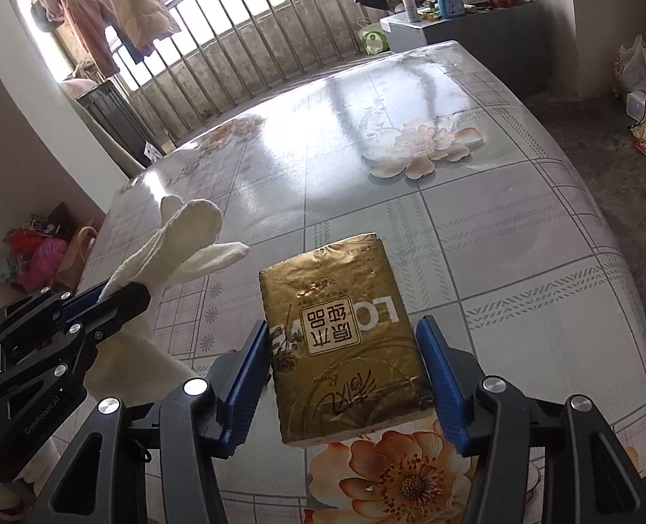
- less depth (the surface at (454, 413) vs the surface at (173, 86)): the surface at (454, 413)
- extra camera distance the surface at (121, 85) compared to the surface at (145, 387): 168.8 cm
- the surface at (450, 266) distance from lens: 18.4 cm
